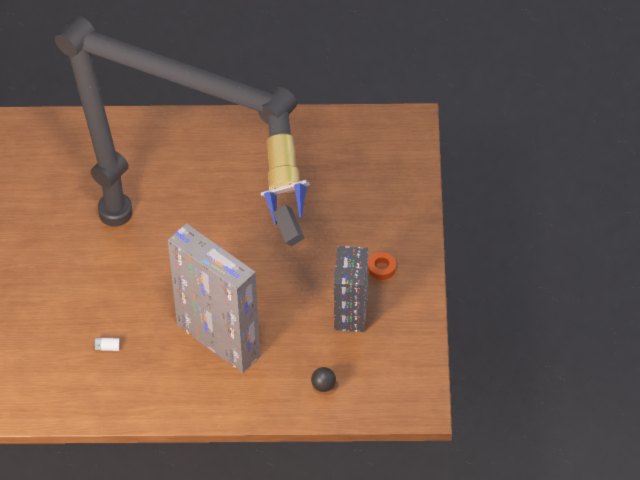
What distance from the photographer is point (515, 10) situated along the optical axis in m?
6.436

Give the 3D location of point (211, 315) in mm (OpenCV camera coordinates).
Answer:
(-220, 153, 4591)

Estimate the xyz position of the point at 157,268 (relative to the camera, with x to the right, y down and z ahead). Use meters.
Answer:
(-0.347, 0.061, 4.832)

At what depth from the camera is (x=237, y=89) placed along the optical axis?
4.541 metres

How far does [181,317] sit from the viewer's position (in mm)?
4701

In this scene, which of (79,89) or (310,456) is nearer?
(79,89)

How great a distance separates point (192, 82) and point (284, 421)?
712 millimetres

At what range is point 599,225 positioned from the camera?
5975 millimetres

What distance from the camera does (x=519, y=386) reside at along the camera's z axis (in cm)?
567.6

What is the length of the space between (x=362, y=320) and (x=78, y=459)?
116.8cm

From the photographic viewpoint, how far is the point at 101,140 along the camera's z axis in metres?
4.696

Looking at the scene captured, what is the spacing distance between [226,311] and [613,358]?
59.94 inches

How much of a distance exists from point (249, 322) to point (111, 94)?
6.076ft

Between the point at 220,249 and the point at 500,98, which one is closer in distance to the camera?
the point at 220,249

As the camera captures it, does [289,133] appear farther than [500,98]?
No

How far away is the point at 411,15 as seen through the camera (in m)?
6.429

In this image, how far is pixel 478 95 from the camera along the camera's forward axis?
6248 mm
